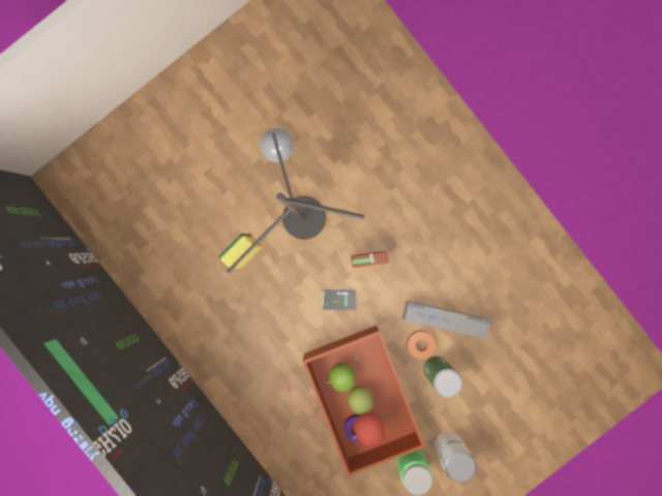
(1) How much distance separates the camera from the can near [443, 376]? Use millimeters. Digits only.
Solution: 983
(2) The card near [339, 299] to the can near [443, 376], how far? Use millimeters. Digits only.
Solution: 310
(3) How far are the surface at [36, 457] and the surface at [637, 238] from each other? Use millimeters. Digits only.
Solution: 2924
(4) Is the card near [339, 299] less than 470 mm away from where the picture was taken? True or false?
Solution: False
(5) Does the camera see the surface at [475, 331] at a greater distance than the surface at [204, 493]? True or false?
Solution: True
